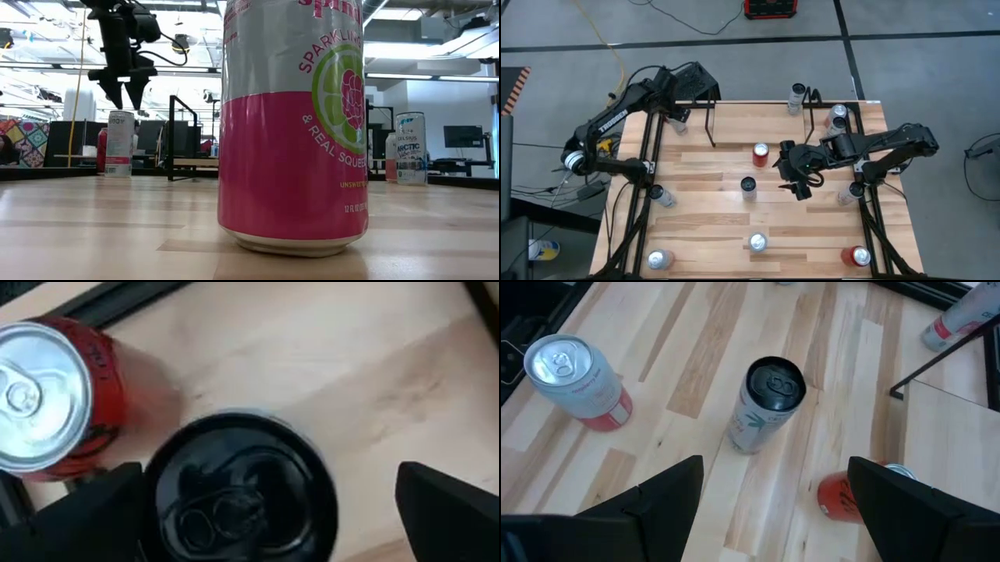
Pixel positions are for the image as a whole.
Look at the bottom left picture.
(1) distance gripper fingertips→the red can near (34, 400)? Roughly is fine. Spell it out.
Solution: One hundred sixteen millimetres
